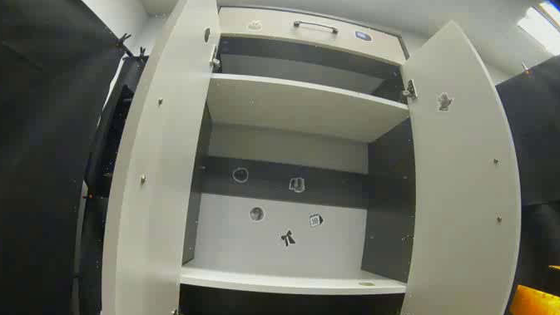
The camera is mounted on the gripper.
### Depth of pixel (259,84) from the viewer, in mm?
around 571 mm

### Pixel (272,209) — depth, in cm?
around 72.4 cm

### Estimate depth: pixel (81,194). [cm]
around 82.7 cm

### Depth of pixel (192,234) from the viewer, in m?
around 0.605 m

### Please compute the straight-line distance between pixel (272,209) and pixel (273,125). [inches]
around 11.0 in

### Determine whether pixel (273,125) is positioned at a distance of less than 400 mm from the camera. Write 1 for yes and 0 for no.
0

